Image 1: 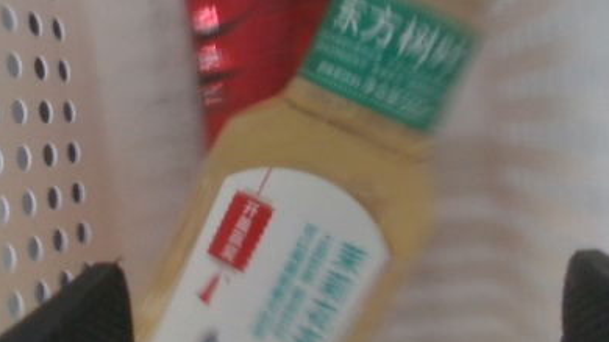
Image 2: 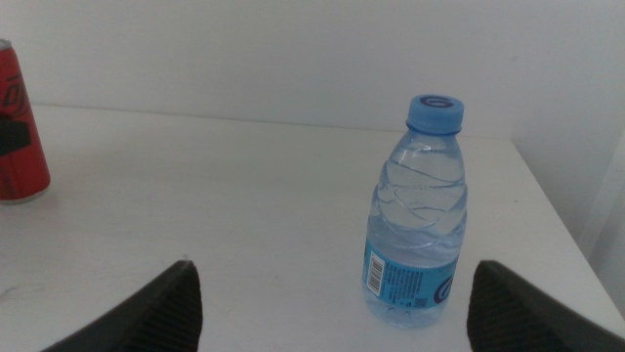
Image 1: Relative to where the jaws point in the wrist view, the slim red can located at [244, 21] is 22 mm up.
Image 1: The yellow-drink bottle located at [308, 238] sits 69 mm from the gripper's fingertips.
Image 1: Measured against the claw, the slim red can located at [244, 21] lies left.
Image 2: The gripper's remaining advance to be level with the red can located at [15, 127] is 286 mm.
